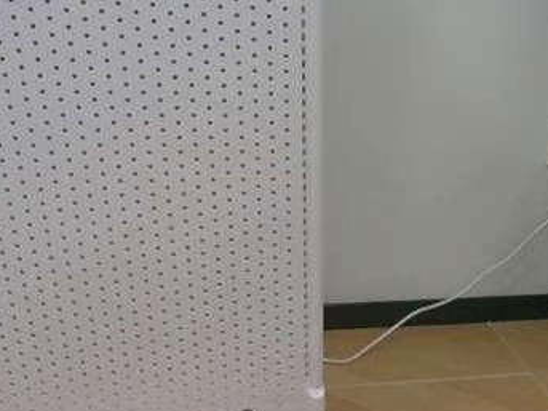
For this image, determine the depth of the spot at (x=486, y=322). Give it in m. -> 1.328 metres
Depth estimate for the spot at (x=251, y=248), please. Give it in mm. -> 766 millimetres
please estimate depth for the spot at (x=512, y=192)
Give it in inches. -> 50.0 inches
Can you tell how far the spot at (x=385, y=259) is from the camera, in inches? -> 51.2 inches
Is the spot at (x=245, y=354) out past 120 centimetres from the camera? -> no
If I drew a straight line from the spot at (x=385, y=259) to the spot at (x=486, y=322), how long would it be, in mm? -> 276 millimetres
